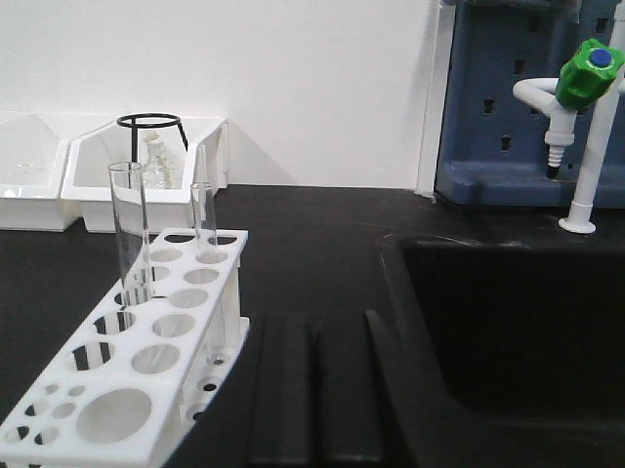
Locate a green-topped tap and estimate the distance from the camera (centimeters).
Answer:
(588, 73), 39.8 centimeters

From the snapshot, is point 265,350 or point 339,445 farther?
point 265,350

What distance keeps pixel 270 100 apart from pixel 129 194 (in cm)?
52.3

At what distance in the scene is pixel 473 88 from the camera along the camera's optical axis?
0.716m

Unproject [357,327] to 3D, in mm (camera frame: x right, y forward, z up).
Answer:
(10, 107, -24)

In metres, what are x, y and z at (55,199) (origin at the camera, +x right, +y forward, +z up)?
(-0.310, 0.588, 0.022)

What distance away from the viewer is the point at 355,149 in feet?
2.585

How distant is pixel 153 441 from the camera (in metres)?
0.204

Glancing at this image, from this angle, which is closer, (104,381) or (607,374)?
(104,381)

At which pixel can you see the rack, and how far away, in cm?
(161, 356), 25.2 cm

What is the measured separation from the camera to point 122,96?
0.770 metres

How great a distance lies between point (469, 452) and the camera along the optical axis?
0.214ft

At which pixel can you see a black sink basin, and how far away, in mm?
(508,323), 637 mm

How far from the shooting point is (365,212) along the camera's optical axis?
70.8 cm

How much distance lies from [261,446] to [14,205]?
649 mm

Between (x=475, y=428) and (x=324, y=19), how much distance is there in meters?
0.723

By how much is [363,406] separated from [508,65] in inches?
28.51

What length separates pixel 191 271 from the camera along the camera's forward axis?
33.4 cm

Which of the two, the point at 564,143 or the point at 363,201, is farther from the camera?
the point at 363,201

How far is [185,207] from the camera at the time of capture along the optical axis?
0.597 metres

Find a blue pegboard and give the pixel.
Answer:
[508,97]
